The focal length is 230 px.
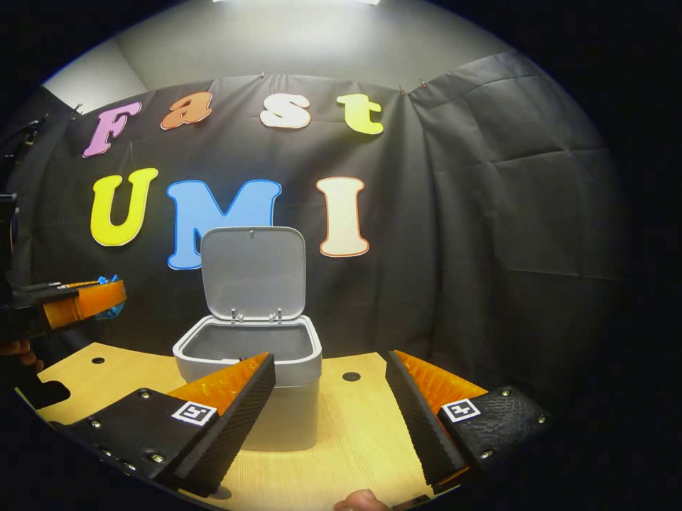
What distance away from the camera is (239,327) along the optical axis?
391 millimetres

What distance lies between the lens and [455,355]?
70.5cm

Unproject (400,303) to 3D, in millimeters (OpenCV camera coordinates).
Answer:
(215, 194, 778)

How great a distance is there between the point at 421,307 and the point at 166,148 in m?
1.16

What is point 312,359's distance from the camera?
0.847 ft

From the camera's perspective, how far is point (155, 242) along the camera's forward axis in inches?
20.73

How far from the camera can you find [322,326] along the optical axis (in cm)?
70.3

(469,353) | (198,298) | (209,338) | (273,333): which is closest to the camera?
(209,338)

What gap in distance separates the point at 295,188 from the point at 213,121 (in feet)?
1.48

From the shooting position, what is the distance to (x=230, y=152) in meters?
0.60

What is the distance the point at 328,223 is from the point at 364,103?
2.106 ft

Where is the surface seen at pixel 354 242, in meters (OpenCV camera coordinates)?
(0.045, -0.048, 0.731)

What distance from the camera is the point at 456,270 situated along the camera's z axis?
73.2 cm

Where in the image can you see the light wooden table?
[372,433]

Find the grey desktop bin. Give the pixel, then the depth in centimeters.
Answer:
(293, 409), 24.1 centimeters

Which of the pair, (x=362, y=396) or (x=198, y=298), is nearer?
(x=362, y=396)

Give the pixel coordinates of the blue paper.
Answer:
(114, 311)

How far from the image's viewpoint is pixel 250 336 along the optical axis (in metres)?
0.40

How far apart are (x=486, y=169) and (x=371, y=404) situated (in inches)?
35.04

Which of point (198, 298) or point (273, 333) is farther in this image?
point (198, 298)
